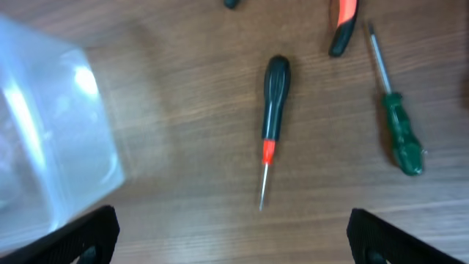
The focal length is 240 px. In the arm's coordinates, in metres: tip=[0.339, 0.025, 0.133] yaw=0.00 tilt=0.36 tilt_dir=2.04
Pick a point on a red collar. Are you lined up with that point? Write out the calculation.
Red collar: pixel (268, 152)
Where the gripper would land: (257, 150)
Offset right in the image: about 0.011 m
Offset up in the image: about 0.002 m
Image right, in the arm's axes = (cos(yaw), sin(yaw)) = (cos(0.00), sin(0.00)) = (1.000, 0.000)
Image up, in the arm's axes = (-sin(yaw), cos(yaw)) = (0.000, 1.000)
Move = offset right * image right + offset up * image up = 0.011 * (1.000, 0.000) + 0.002 * (0.000, 1.000) = (0.011, 0.002) m
Target = tip + move = (0.339, 0.025) + (0.011, 0.002) = (0.350, 0.027) m
Length of the move = sqrt(0.011^2 + 0.002^2) = 0.011 m
Lined up (within 0.02 m)? 0.011 < 0.02, so yes
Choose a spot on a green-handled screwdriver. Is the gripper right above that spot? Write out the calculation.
Green-handled screwdriver: pixel (399, 139)
Where the gripper would land: (257, 150)
Offset right in the image: about 0.121 m
Offset up in the image: about 0.017 m
Image right, in the arm's axes = (cos(yaw), sin(yaw)) = (cos(0.00), sin(0.00)) = (1.000, 0.000)
Image up, in the arm's axes = (-sin(yaw), cos(yaw)) = (0.000, 1.000)
Move = offset right * image right + offset up * image up = 0.121 * (1.000, 0.000) + 0.017 * (0.000, 1.000) = (0.121, 0.017) m
Target = tip + move = (0.339, 0.025) + (0.121, 0.017) = (0.460, 0.042) m
Length of the move = sqrt(0.121^2 + 0.017^2) = 0.122 m
Lined up (within 0.02 m)? 0.122 >= 0.02, so no
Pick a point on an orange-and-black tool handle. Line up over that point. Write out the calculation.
Orange-and-black tool handle: pixel (341, 21)
Where the gripper would land: (257, 150)
Offset right in the image: about 0.069 m
Offset up in the image: about 0.116 m
Image right, in the arm's axes = (cos(yaw), sin(yaw)) = (cos(0.00), sin(0.00)) = (1.000, 0.000)
Image up, in the arm's axes = (-sin(yaw), cos(yaw)) = (0.000, 1.000)
Move = offset right * image right + offset up * image up = 0.069 * (1.000, 0.000) + 0.116 * (0.000, 1.000) = (0.069, 0.116) m
Target = tip + move = (0.339, 0.025) + (0.069, 0.116) = (0.408, 0.141) m
Length of the move = sqrt(0.069^2 + 0.116^2) = 0.135 m
Lined up before the move (within 0.02 m)? 0.135 >= 0.02, so no
